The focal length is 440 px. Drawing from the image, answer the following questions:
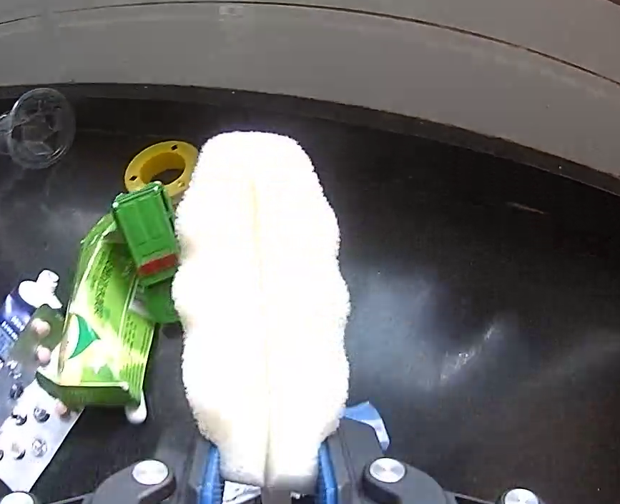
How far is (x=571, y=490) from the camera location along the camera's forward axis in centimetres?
19.4

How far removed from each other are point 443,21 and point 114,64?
0.804ft

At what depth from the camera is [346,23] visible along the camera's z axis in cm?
23.9

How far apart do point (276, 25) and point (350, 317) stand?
18.6 cm

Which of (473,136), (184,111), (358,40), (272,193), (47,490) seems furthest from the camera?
(184,111)

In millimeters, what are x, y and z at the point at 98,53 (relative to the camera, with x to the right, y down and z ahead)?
(-163, -161, 294)

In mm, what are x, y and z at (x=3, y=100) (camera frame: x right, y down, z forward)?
(-292, -155, 332)

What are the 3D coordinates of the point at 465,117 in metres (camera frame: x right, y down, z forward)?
(0.106, -0.091, 0.274)

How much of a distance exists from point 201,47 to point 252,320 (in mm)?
249

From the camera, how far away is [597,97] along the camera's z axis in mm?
222

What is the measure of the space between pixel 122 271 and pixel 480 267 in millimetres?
223

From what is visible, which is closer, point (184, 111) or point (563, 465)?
point (563, 465)

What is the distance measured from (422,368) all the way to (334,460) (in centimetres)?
16.8

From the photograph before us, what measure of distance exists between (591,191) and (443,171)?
11.3 cm

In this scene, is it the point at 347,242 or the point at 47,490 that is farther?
the point at 347,242

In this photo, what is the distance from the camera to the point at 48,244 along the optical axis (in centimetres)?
28.3

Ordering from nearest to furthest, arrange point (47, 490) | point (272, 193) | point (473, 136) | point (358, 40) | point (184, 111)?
1. point (272, 193)
2. point (47, 490)
3. point (358, 40)
4. point (473, 136)
5. point (184, 111)

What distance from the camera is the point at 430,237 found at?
0.936 ft

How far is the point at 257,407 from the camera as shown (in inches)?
3.59

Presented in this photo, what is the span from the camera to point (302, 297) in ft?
0.32

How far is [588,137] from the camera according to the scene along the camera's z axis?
0.25 metres

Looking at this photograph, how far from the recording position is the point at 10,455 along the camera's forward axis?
19.9cm
